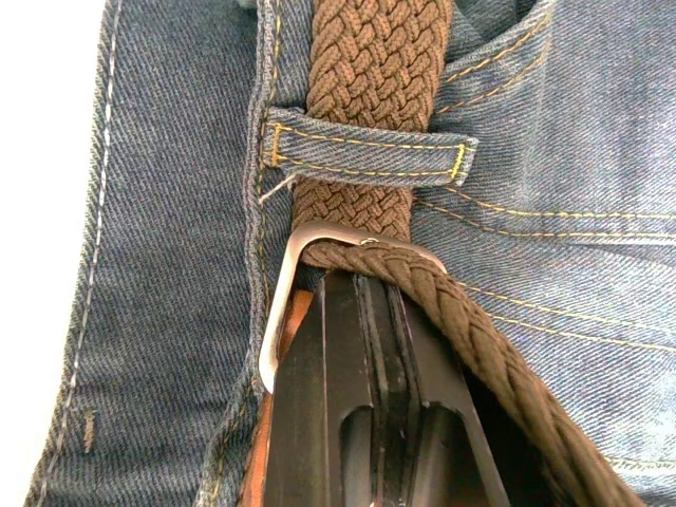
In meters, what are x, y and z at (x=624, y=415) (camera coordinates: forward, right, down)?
(0.116, 0.083, 0.047)

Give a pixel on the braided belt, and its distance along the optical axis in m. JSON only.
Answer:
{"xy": [364, 63], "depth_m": 0.085}

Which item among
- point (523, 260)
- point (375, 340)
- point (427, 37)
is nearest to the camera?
point (375, 340)

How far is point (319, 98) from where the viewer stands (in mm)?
87

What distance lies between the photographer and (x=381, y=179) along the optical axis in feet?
0.301

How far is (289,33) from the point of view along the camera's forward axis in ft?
0.285

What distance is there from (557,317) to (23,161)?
0.141m

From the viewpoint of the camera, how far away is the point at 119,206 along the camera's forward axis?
0.308 ft

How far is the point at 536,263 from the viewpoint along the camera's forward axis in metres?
0.113

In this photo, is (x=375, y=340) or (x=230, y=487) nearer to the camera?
(x=375, y=340)

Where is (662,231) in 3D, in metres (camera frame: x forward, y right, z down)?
(0.123, 0.099, -0.006)

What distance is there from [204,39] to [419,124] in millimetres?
53

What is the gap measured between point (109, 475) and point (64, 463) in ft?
0.034

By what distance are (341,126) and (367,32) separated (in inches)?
0.78

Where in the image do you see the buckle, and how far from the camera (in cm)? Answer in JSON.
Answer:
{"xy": [283, 289], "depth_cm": 8.7}

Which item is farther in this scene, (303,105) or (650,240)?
(650,240)

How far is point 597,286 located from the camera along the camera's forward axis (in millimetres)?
117

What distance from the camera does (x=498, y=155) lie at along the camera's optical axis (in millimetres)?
106

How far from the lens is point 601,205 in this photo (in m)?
0.120
